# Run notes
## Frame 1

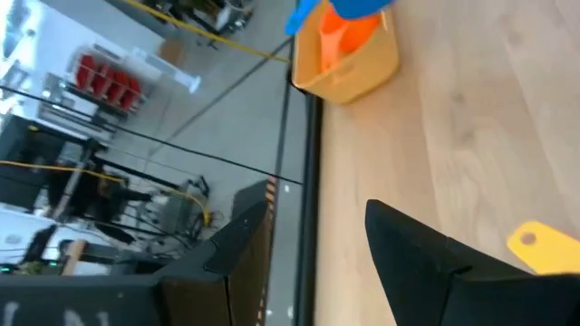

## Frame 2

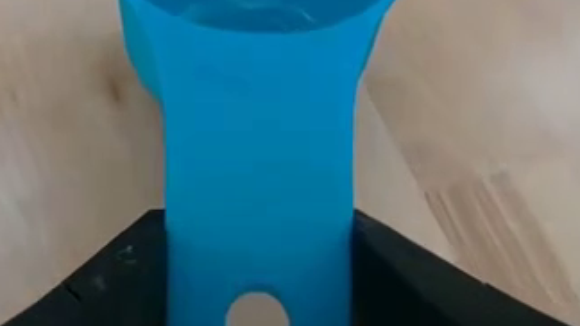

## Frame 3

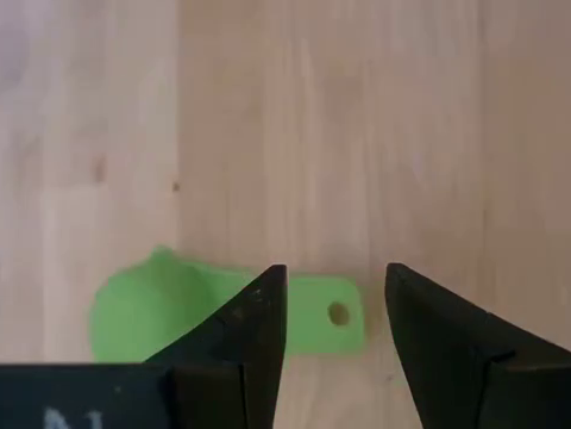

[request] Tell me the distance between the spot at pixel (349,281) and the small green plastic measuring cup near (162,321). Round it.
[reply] Approximately 0.1 metres.
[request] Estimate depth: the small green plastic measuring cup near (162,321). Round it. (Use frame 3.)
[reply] Approximately 0.2 metres.
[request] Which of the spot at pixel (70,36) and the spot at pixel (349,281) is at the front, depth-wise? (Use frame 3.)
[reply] The spot at pixel (349,281).
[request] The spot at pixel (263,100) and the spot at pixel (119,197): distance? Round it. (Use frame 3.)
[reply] Approximately 0.1 metres.
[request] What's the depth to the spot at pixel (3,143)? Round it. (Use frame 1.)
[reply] Approximately 2.0 metres.
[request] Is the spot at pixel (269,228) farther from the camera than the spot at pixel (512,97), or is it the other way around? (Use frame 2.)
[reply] The spot at pixel (512,97).
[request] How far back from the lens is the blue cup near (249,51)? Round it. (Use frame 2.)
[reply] Approximately 0.1 metres.
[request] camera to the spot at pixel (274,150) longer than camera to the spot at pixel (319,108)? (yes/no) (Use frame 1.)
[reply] Yes.
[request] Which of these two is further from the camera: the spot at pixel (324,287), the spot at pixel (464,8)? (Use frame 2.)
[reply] The spot at pixel (464,8).
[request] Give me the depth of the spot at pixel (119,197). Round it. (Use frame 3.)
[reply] Approximately 0.2 metres.
